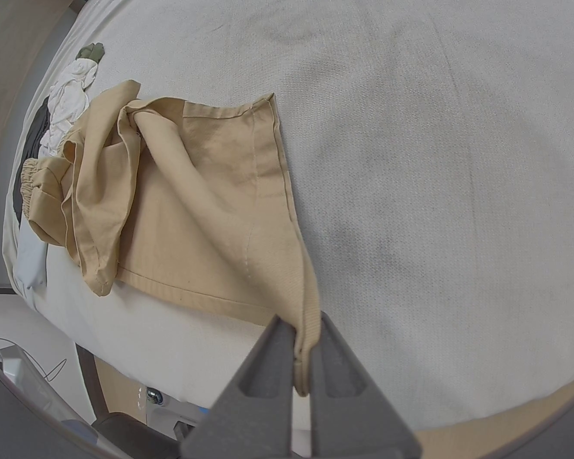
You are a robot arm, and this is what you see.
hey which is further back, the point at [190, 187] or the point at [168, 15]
The point at [168, 15], I'd say.

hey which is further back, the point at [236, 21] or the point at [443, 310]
The point at [236, 21], I'd say.

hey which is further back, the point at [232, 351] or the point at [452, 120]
The point at [232, 351], I'd say.

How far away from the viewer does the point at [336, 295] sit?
16.2 cm or so.

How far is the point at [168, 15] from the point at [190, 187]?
Roughly 38.7 cm.

